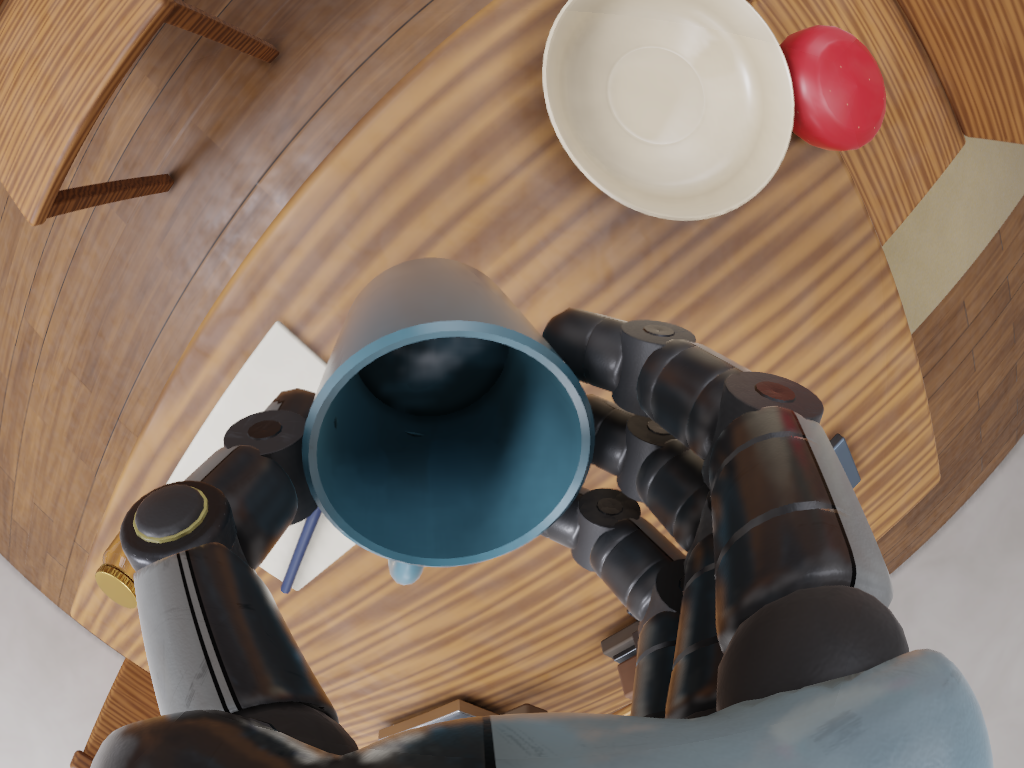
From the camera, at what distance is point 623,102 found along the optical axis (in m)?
0.284

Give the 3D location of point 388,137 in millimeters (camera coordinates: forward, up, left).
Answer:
(292, 170, 85)

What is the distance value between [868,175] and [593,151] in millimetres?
584

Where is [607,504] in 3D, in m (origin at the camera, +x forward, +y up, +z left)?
(0.152, -0.040, -0.031)

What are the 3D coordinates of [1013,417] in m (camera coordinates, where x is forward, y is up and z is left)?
(1.452, -0.170, -2.548)

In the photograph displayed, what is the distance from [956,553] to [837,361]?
2426mm

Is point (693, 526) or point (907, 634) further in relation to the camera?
point (907, 634)

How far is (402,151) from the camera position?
297mm

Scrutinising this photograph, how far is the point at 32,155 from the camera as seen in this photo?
42.3 centimetres

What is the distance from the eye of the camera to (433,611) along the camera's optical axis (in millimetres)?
499

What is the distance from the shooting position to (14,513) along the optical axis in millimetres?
1302

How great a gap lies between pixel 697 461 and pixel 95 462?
187.5 cm

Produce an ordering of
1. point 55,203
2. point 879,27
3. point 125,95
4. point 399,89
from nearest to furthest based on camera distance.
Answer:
point 399,89 < point 879,27 < point 55,203 < point 125,95

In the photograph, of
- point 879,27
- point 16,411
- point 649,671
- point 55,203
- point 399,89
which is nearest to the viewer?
point 649,671

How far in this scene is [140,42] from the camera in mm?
403

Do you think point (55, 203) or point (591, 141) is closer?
point (591, 141)

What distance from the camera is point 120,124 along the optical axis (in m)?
0.791

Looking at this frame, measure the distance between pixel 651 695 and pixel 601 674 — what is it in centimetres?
61.7

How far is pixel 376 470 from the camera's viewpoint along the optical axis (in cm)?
16.7

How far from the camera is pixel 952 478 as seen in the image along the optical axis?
155.4 centimetres

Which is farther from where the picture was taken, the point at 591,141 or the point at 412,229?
the point at 412,229

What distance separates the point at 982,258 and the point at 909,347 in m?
1.516

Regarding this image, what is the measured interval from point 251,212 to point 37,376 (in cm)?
108.3
